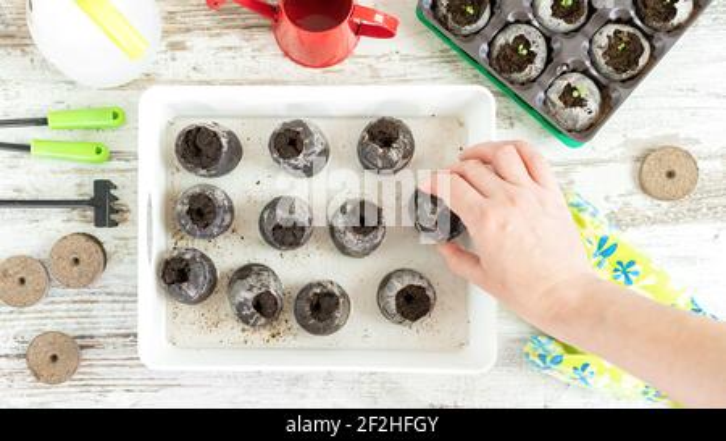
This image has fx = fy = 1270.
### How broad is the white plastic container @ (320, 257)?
291 mm

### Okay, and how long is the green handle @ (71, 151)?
63 mm

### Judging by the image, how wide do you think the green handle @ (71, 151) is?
15 mm

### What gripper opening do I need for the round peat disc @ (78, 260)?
42 mm

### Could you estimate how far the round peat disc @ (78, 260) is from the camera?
1005 mm

